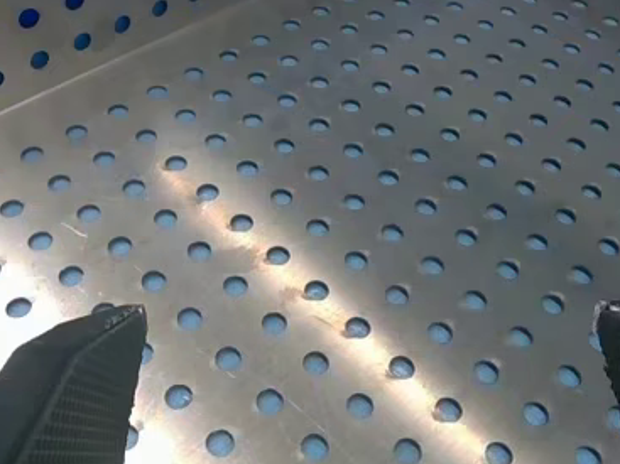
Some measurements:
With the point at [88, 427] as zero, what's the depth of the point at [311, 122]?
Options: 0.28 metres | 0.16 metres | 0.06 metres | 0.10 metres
0.16 metres
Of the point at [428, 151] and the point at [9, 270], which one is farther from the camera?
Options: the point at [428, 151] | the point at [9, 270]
the point at [428, 151]
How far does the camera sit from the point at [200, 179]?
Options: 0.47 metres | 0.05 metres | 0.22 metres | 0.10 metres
0.22 metres
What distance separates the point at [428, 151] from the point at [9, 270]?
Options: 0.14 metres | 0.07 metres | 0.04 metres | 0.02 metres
0.14 metres
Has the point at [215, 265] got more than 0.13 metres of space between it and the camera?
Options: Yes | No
Yes
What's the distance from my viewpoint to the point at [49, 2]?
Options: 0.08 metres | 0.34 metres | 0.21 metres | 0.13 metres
0.21 metres
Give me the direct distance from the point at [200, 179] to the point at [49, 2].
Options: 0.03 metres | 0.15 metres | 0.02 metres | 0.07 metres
0.07 metres
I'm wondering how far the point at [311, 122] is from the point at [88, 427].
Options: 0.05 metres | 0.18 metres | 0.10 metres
0.18 metres
